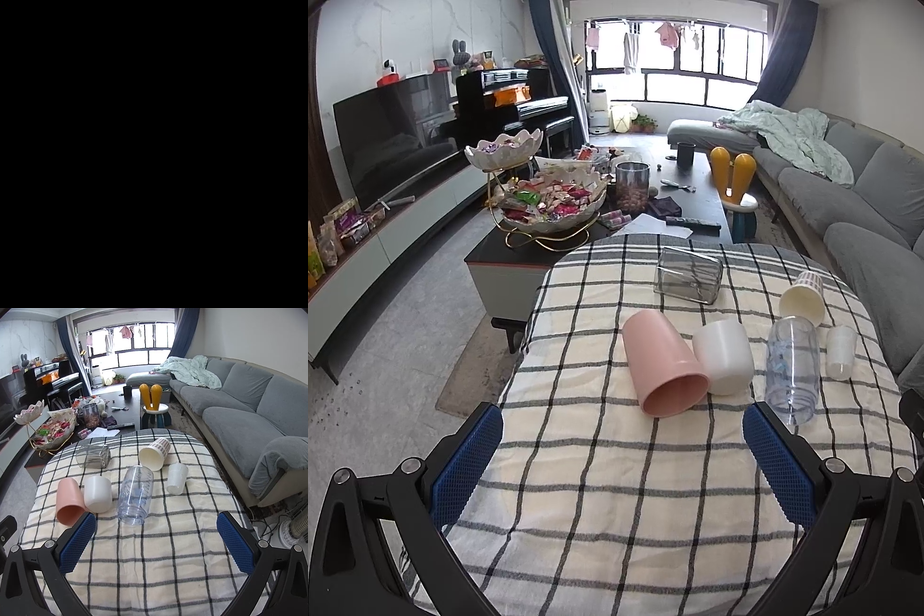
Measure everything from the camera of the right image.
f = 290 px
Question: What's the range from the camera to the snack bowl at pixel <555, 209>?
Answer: 67.9 cm.

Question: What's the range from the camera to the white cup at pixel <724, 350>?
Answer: 29.6 cm.

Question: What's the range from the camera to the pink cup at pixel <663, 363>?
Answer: 27.2 cm.

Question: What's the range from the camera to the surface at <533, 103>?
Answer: 196.3 cm.

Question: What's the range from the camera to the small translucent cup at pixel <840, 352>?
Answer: 30.3 cm.

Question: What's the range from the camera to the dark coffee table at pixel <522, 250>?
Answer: 71.2 cm.

